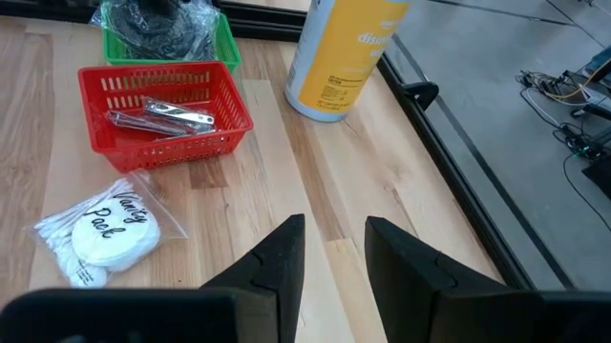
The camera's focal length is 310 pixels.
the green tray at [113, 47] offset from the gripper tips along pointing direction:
29 centimetres
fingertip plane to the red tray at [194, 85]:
31 centimetres
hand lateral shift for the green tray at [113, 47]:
Left: 24 centimetres
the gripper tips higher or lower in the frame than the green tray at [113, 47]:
Lower
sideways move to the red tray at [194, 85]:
Left: 15 centimetres
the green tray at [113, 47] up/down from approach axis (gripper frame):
Up: 7 centimetres
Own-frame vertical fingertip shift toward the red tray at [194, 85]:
Up
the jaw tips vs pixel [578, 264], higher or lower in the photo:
Higher
